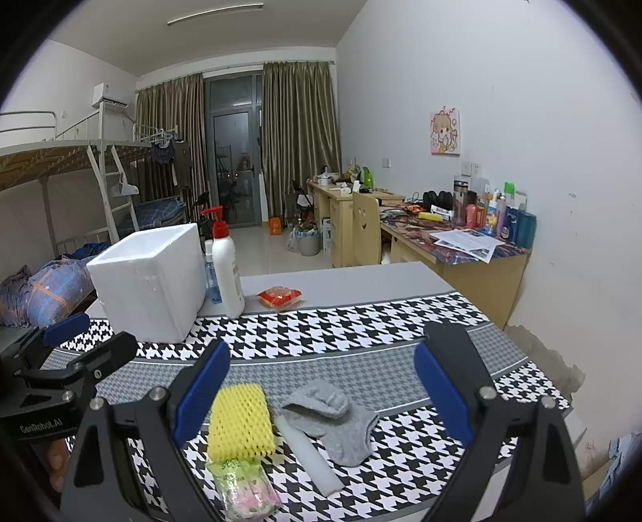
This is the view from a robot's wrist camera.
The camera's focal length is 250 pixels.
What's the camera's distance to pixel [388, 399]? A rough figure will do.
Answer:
roughly 27 centimetres
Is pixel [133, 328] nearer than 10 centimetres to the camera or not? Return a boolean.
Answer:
false
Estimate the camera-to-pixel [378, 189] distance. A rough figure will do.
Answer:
roughly 223 centimetres
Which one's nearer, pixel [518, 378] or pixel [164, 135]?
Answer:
pixel [518, 378]
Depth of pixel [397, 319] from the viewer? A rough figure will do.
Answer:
roughly 42 centimetres
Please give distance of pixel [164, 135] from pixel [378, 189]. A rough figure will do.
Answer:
roughly 274 centimetres
